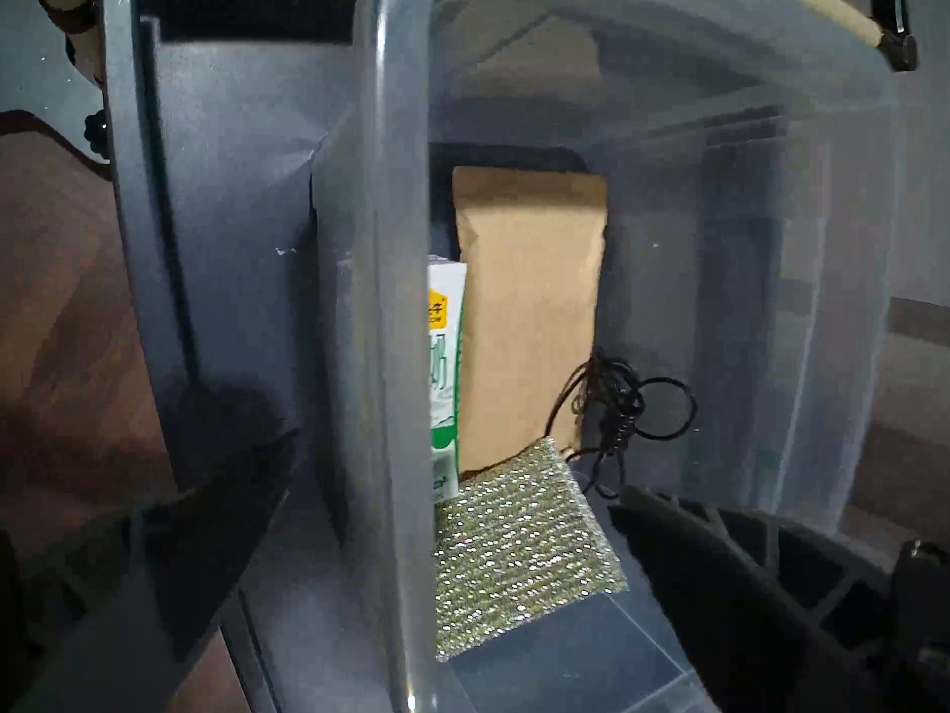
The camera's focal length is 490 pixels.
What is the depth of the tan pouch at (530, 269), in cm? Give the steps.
True span ≈ 15.4 cm
Endpoints: (528, 171), (534, 440)
Span in the image = √((534 - 528)² + (440 - 171)²) = 269 px
Depth = focal length × true span / span in the image = 490 × 15.4 / 269 = 28.1 cm
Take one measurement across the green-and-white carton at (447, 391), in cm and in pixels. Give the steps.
True span ≈ 12.6 cm
Endpoints: (447, 259), (447, 499)
Span in the image = 499 - 259 = 240 px
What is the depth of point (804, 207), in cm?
19.0
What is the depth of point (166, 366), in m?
0.16
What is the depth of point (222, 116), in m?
0.20
